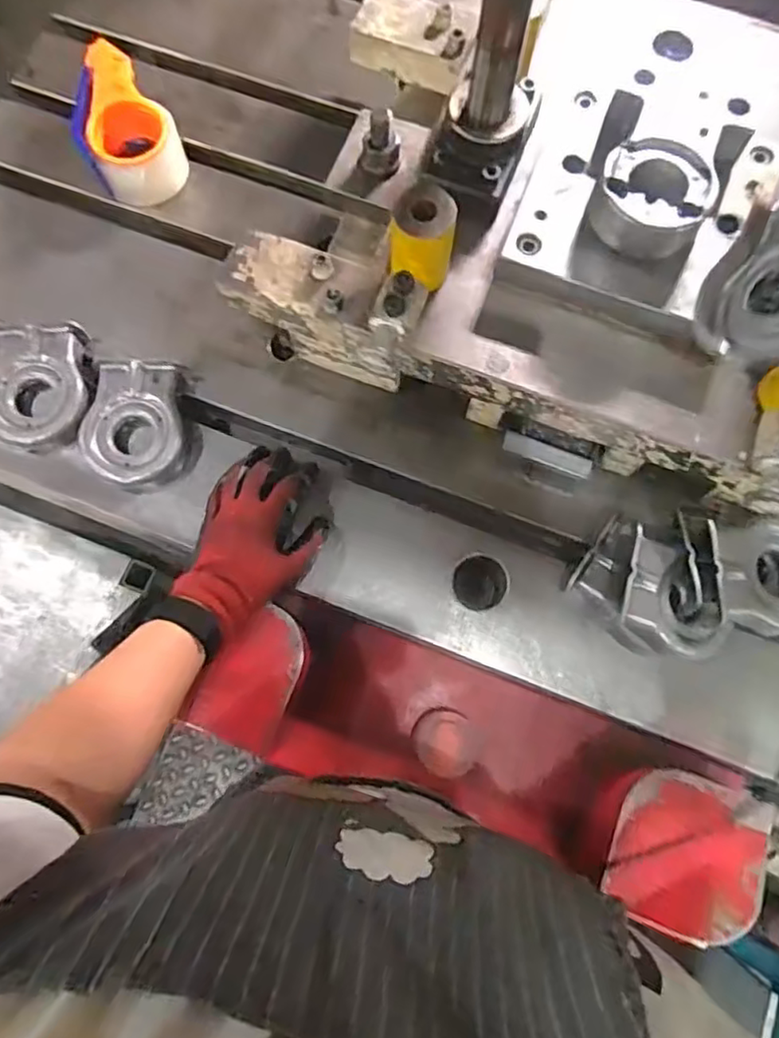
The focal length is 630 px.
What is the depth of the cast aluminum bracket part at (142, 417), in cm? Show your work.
Opposite edges: (135, 359), (135, 489)
Actual size ≈ 12.5 cm
Apparent size = 489 - 359 = 130 px
Distance = focal length · actual size / apparent size = 630 · 12.5 / 130 = 60.6 cm
